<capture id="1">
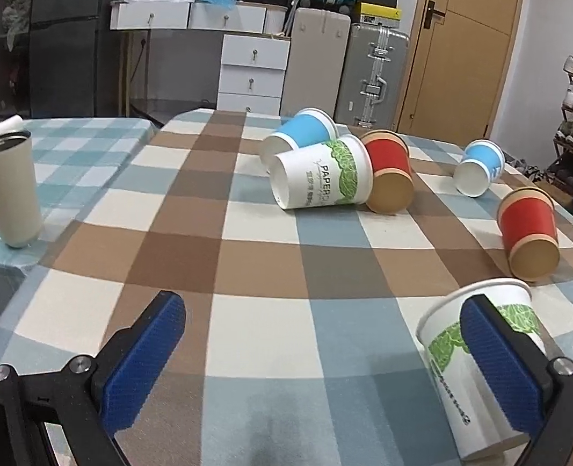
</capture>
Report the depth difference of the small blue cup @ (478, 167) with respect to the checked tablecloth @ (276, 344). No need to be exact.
22 centimetres.

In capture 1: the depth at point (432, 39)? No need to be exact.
224 centimetres.

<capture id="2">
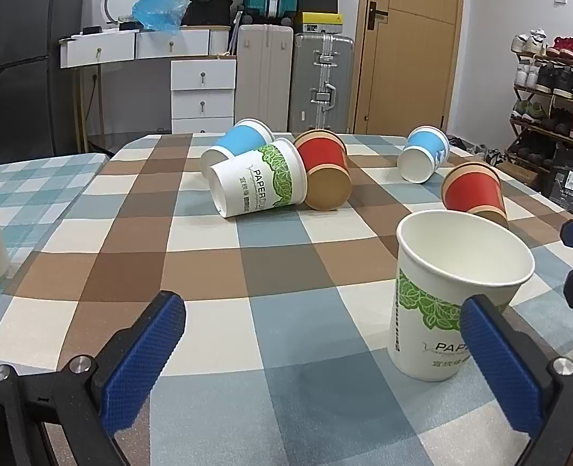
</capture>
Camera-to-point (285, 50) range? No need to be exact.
179 centimetres.

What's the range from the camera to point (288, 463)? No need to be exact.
14 centimetres.

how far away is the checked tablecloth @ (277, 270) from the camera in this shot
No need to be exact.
29 centimetres.

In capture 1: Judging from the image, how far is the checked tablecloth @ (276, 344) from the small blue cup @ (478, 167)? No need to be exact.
41 centimetres.

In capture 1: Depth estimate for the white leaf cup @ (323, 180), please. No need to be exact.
34 centimetres.

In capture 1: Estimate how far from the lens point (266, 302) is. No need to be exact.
25 centimetres.

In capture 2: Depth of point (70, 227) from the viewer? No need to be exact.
33 centimetres.

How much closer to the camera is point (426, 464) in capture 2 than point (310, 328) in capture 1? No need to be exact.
9 centimetres.

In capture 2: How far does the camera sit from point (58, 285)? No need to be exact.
24 centimetres.

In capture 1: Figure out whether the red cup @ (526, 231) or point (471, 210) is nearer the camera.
The red cup @ (526, 231).

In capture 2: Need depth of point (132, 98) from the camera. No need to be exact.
210 centimetres.

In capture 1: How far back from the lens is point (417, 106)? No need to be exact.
257 centimetres.

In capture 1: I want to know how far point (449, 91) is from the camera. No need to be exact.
249 centimetres.

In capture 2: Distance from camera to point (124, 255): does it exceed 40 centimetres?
No.

